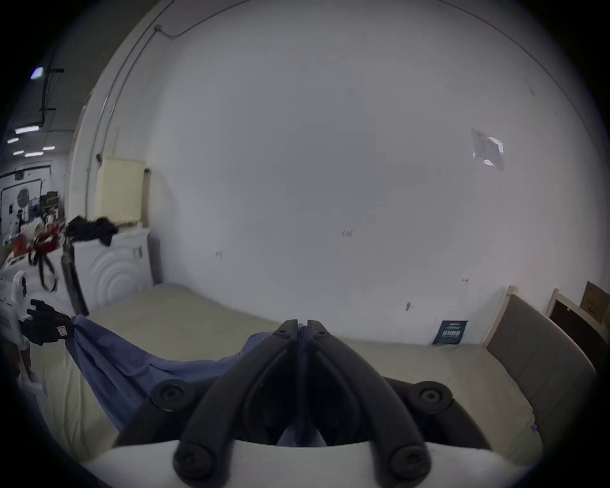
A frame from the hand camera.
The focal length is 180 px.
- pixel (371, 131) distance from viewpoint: 629 millimetres
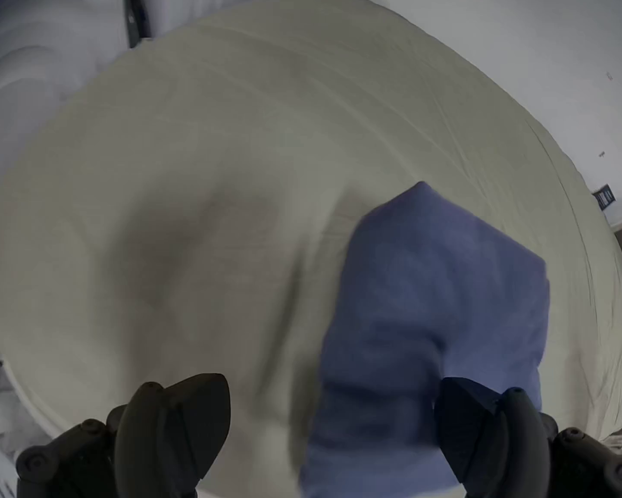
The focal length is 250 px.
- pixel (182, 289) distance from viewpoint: 138 millimetres
